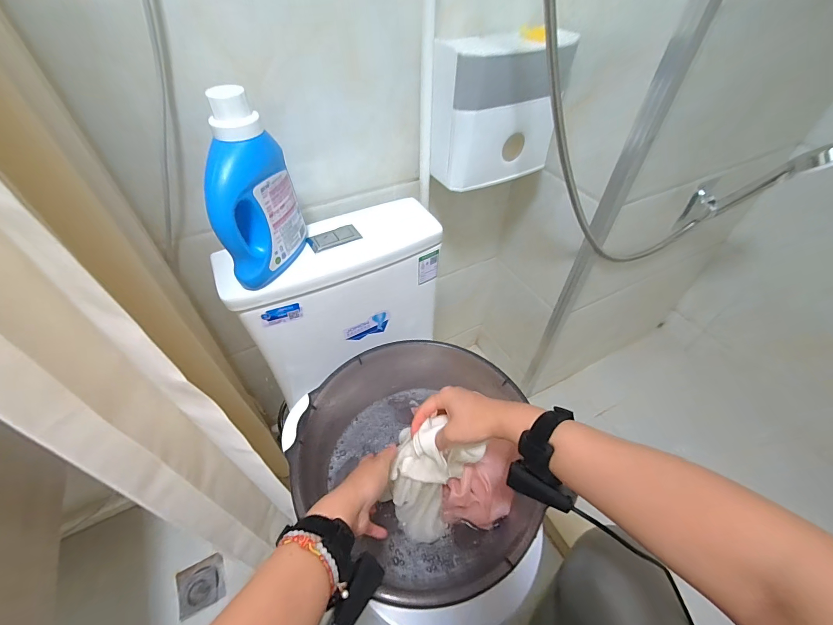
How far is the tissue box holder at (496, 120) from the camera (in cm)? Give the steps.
Opposite edges: (504, 33), (504, 182)
Actual size ≈ 26.7 cm
Size in pixels = 182 - 33 = 149 px
Focal length ≈ 360 px
Depth = focal length · actual size / size in pixels = 360 · 26.7 / 149 = 64.5 cm
